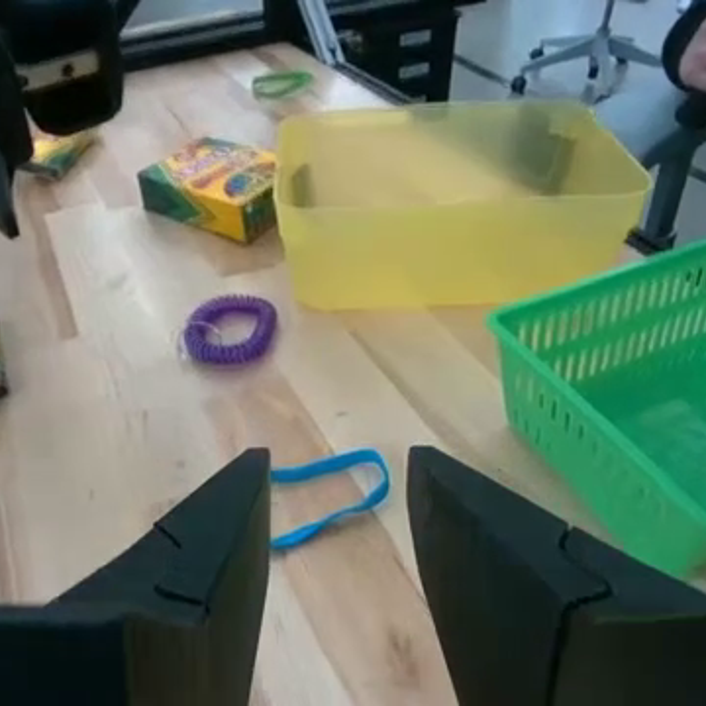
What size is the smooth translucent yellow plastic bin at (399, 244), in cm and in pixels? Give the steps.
Real size ≈ 17.3 cm
Edges: (278, 211), (644, 196)
Size in the image = √((644 − 278)² + (211 − 196)²) = 366 px
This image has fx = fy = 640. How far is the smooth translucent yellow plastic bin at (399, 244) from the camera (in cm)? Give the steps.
Distance from the camera = focal length × real size / size in the image = 640 × 17.3 / 366 = 30.3 cm
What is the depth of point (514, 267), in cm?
32.9
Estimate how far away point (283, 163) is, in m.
0.368
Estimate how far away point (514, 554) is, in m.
0.069
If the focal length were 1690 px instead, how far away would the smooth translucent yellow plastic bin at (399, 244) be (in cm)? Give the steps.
Distance from the camera = focal length × real size / size in the image = 1690 × 17.3 / 366 = 79.9 cm
